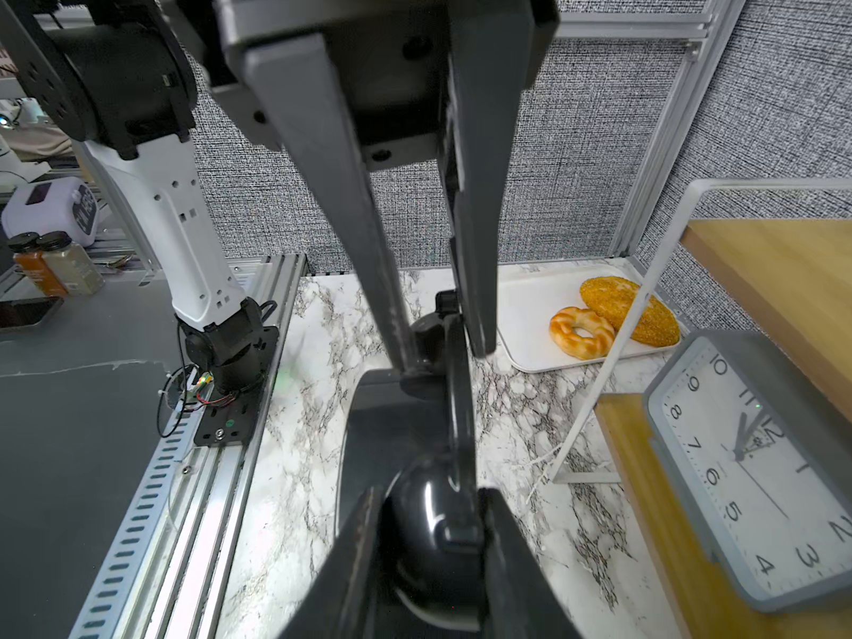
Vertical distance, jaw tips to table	0.345m
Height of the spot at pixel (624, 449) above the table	0.162m
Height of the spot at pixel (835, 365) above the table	0.337m
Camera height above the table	0.446m
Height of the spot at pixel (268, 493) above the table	0.000m
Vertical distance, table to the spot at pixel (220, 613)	0.000m
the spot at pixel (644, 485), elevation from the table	0.162m
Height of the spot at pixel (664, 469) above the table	0.165m
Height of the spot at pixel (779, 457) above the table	0.247m
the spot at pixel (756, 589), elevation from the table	0.181m
